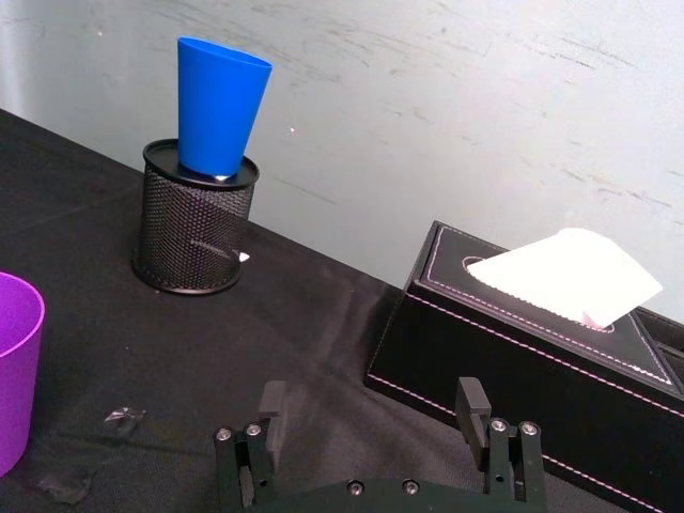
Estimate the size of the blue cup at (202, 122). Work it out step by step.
Real span ~ 9.3 cm
Edges: (188, 167), (227, 48)
Span in pixels = sqrt((227 - 188)**2 + (167 - 48)**2) = 125 px
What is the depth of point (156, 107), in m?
0.775
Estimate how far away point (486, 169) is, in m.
0.617
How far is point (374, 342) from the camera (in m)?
0.346
